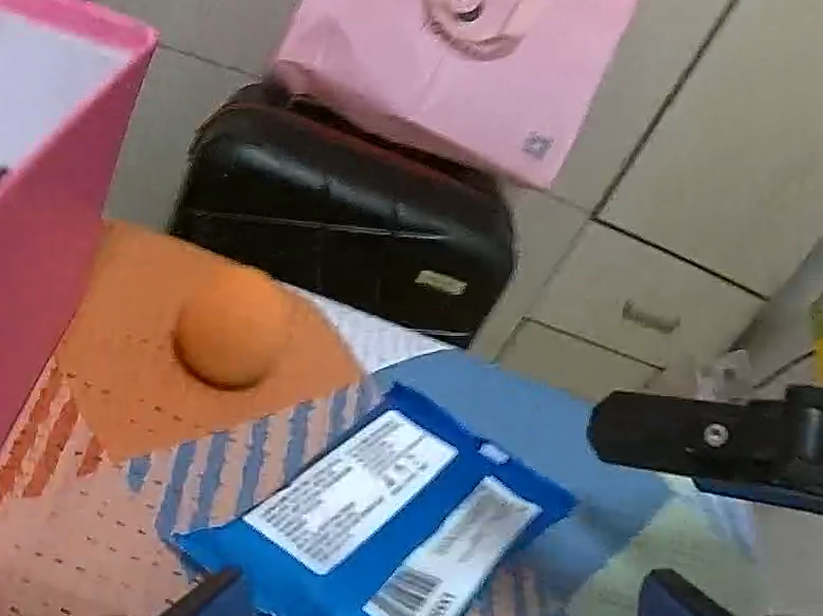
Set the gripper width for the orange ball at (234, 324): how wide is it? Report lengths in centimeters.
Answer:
I'd put it at 4.0 cm.
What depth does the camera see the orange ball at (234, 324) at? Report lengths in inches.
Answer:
Around 10.6 in.
